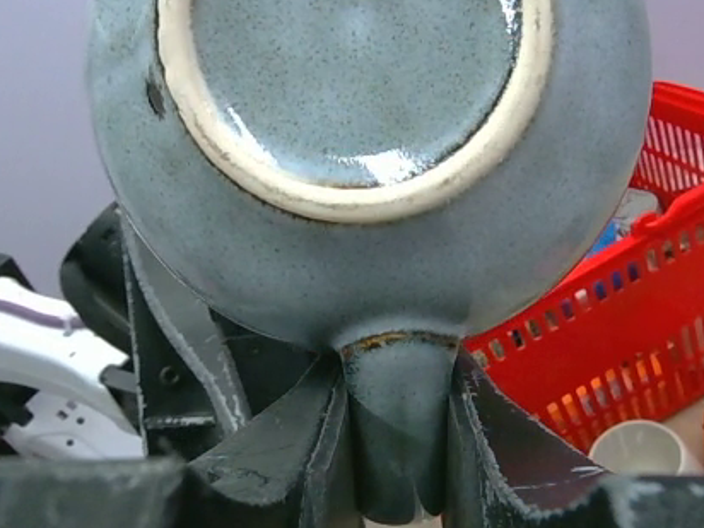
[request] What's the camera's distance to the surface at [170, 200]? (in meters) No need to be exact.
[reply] Relative to the camera, the surface at [170, 200] sits at a depth of 0.10 m.
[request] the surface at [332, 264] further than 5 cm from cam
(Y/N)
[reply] Y
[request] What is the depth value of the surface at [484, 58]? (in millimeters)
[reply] The surface at [484, 58] appears at a camera distance of 87 mm.
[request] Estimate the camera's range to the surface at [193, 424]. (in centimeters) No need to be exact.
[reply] The surface at [193, 424] lies at roughly 23 cm from the camera.
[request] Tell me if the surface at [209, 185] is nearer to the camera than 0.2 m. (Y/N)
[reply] Y
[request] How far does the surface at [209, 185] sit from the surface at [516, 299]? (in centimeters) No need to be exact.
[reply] The straight-line distance between the surface at [516, 299] and the surface at [209, 185] is 5 cm.
